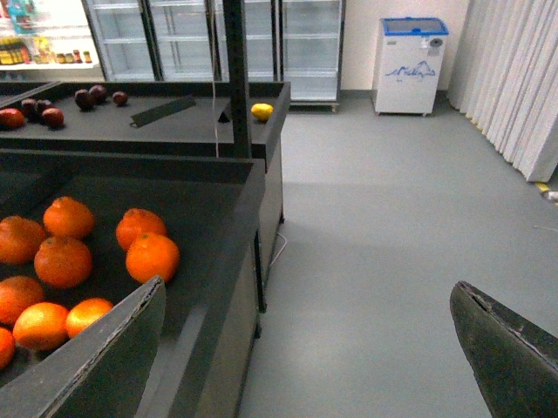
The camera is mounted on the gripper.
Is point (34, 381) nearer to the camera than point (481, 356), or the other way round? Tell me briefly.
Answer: Looks like point (34, 381).
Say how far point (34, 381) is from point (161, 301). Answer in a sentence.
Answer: They're about 0.036 m apart.
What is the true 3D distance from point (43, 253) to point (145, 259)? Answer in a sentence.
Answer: They're about 0.186 m apart.
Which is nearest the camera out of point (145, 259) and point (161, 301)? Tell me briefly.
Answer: Looks like point (161, 301).
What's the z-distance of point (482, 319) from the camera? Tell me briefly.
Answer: 0.085 m, roughly.
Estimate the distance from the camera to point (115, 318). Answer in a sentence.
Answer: Point (115, 318) sits about 0.079 m away.
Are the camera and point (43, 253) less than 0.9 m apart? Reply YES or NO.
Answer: YES
